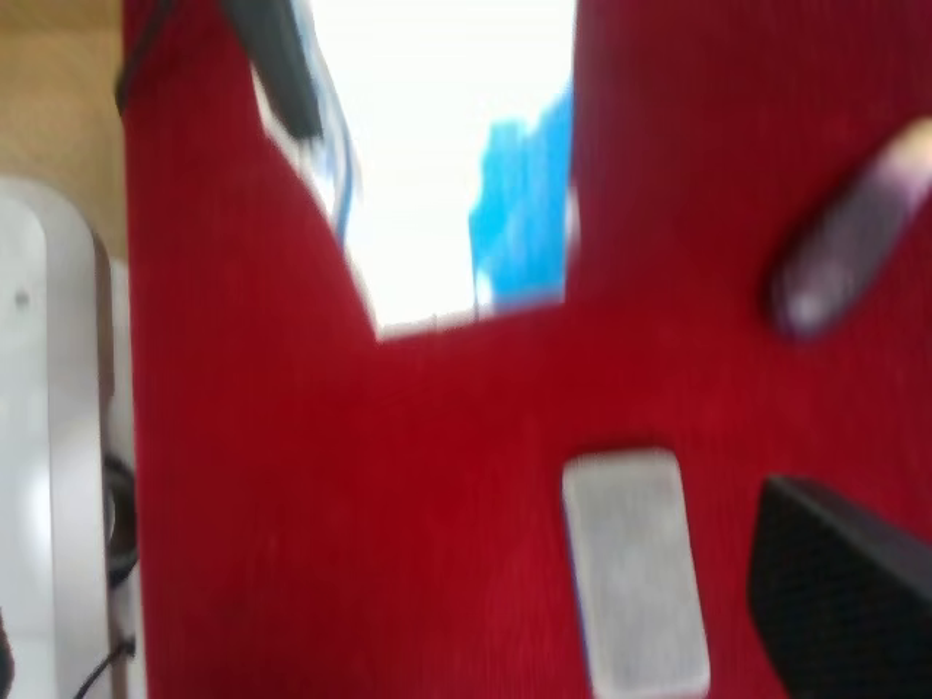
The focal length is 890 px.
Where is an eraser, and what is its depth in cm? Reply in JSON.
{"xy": [634, 562], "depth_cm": 41.9}
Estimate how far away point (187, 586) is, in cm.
41.5
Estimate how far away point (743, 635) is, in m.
0.43
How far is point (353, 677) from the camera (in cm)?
41.4
